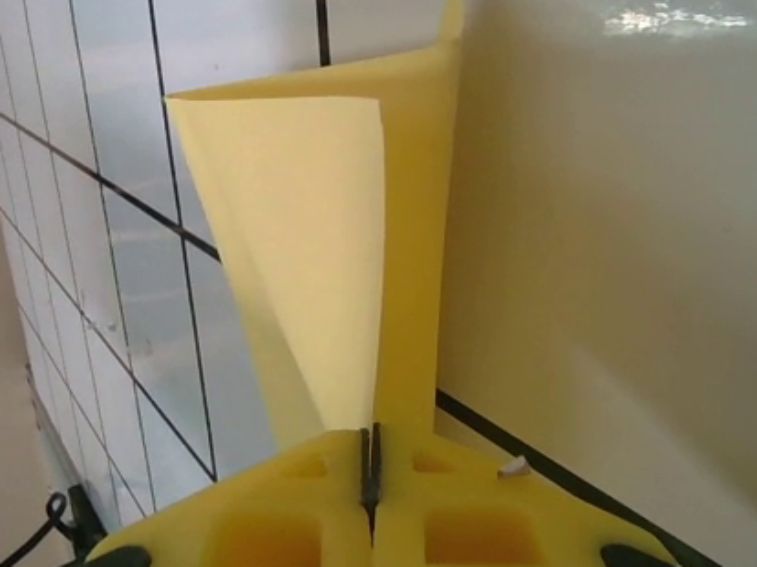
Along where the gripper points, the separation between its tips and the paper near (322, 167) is 3.3 centimetres.
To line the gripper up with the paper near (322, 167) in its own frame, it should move 0.7 centimetres to the left and 2.8 centimetres up.
